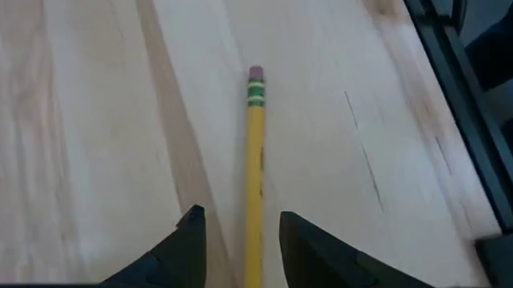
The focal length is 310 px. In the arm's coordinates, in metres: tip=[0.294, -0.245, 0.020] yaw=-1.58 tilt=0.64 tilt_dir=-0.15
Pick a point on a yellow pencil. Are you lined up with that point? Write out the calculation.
Yellow pencil: pixel (256, 100)
Where the gripper would land if it went straight down: (236, 234)
Gap right in the picture ≈ 0.009 m
Gap up in the picture ≈ 0.061 m
Picture right, in the arm's axes = (cos(yaw), sin(yaw)) = (cos(-1.58), sin(-1.58)) = (-0.009, -1.000)
Picture up, in the arm's axes = (-sin(yaw), cos(yaw)) = (1.000, -0.009)
Move = gap right × picture right + gap up × picture up = 0.009 × (-0.009, -1.000) + 0.061 × (1.000, -0.009) = (0.061, -0.010) m
Goal = tip + move = (0.294, -0.245) + (0.061, -0.010) = (0.355, -0.255) m
Distance to move = √(0.061² + (-0.010)²) = 0.062 m
Lined up (within 0.02 m)? 0.062 ≥ 0.02, so no
